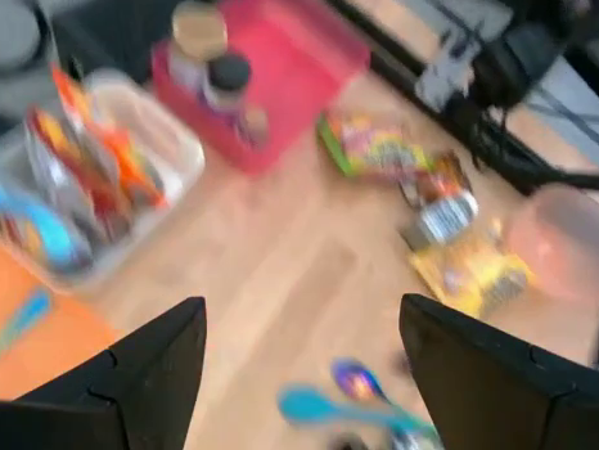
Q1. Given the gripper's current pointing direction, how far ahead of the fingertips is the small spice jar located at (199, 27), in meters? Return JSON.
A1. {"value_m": 0.39}

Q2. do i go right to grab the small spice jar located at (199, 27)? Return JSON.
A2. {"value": false}

